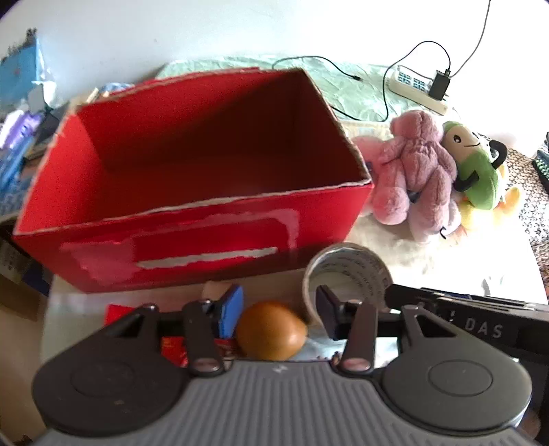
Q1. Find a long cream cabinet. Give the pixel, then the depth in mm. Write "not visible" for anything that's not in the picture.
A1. not visible

